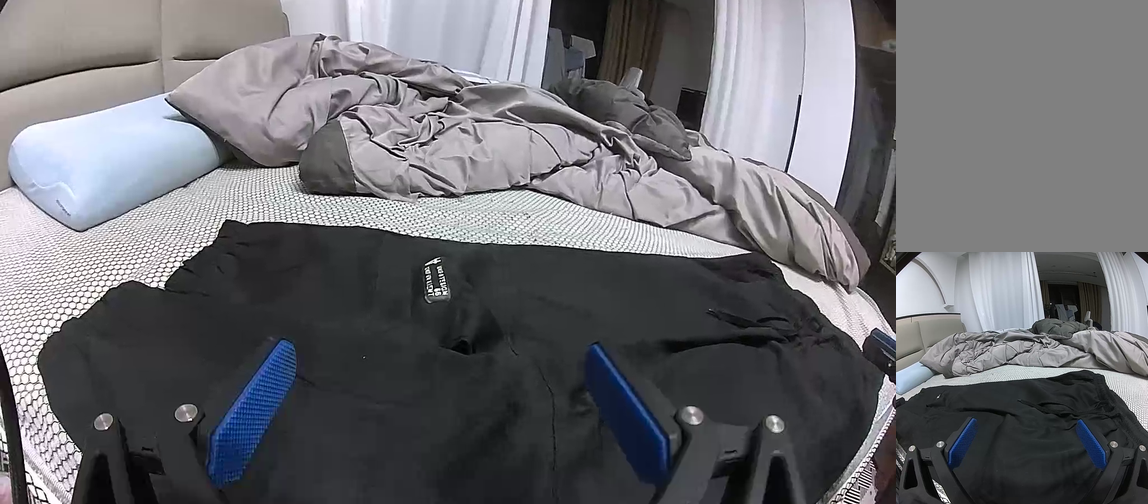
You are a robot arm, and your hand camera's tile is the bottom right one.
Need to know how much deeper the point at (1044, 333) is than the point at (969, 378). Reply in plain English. 14.8 cm more distance.
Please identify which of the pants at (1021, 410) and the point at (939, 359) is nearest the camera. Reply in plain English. The pants at (1021, 410), I think.
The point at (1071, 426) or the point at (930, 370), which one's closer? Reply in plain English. The point at (1071, 426) sits closer.
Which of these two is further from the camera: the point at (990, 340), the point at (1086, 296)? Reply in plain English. The point at (1086, 296) sits farther back.
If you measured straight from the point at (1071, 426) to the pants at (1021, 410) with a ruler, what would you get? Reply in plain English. Estimated: 11.2 cm.
